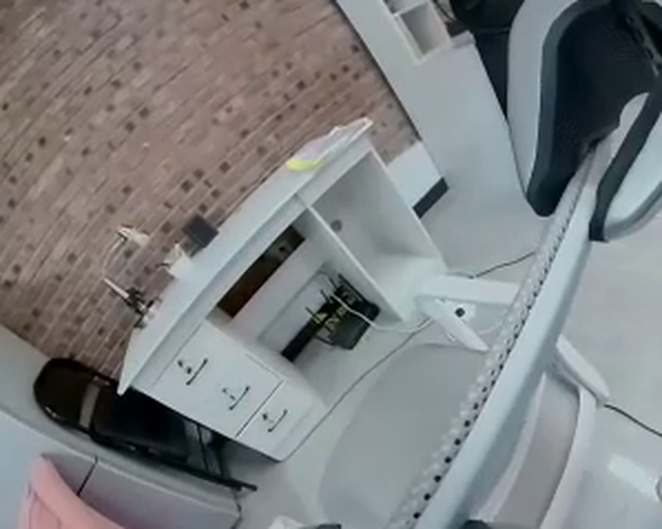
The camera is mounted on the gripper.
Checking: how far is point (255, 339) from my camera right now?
1.56 m
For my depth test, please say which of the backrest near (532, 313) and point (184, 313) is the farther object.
Point (184, 313)
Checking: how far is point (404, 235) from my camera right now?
1.53 m
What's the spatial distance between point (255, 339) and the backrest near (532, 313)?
1.55 m
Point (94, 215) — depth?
1.35 m
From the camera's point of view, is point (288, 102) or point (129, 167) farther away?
Point (288, 102)
